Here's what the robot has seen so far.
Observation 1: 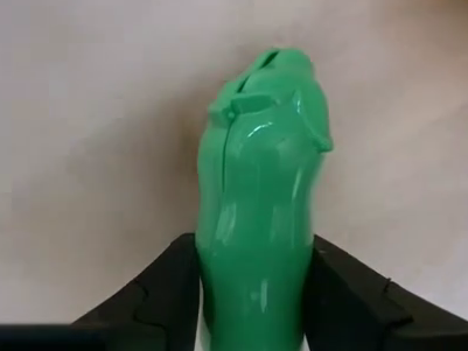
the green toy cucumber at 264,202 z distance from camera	75 mm
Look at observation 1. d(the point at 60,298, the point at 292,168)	64 mm
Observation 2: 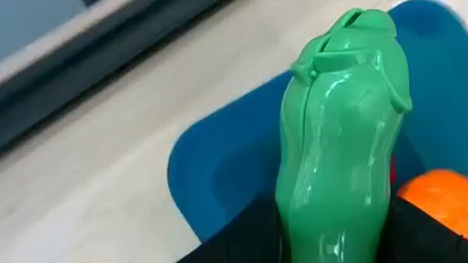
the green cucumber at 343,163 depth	77 mm
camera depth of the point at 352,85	76 mm
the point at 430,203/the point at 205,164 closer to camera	the point at 430,203
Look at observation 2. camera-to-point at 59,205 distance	173 mm
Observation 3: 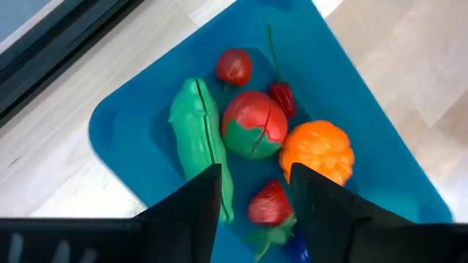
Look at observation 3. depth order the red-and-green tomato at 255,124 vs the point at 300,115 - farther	the point at 300,115
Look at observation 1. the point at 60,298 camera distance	89 mm
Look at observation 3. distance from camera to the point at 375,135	154 mm
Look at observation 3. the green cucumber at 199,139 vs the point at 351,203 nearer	the point at 351,203
